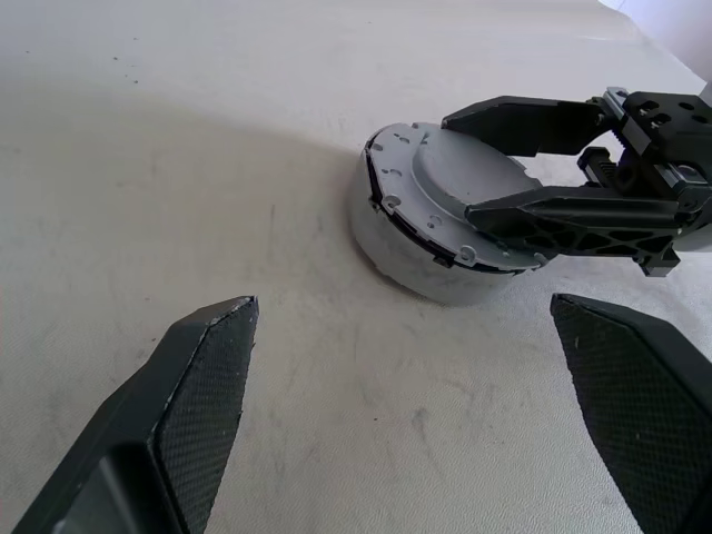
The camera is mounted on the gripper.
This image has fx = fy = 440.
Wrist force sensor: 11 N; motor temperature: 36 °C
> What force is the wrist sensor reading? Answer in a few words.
11 N
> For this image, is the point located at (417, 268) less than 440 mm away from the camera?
yes
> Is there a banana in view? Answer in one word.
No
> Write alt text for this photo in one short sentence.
A black robotic gripper reaches toward a round, flat-topped object on a pale, scuffed surface.
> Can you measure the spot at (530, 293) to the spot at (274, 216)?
around 125 mm
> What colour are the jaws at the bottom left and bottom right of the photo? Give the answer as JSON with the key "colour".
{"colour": "black"}
